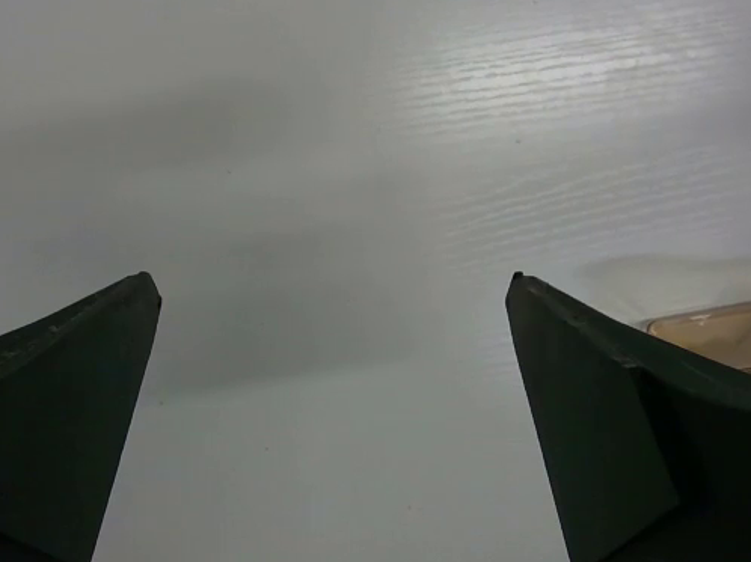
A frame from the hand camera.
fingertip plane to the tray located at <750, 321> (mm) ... 58
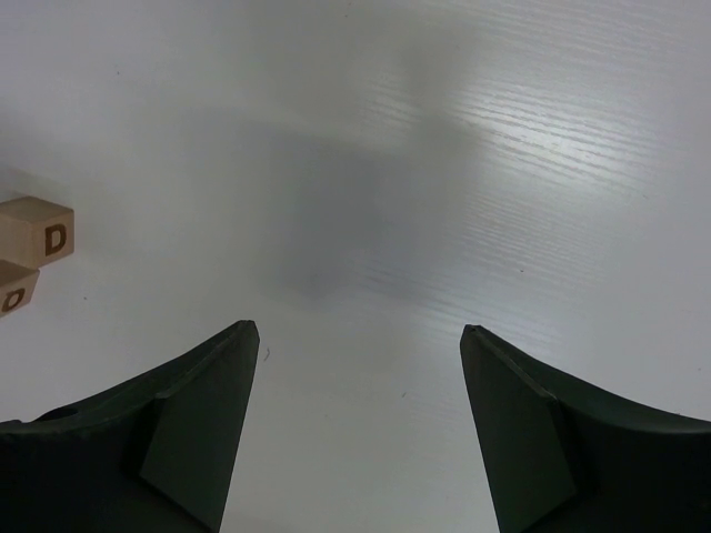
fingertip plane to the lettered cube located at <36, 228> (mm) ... 94
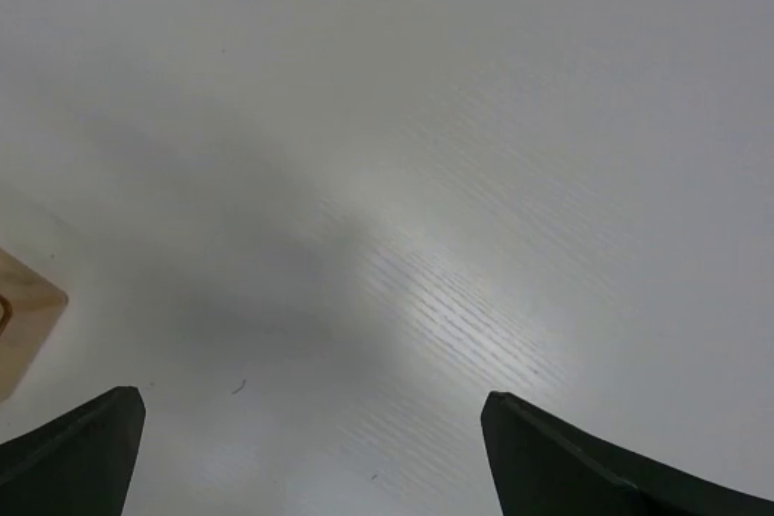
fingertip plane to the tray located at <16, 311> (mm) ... 114
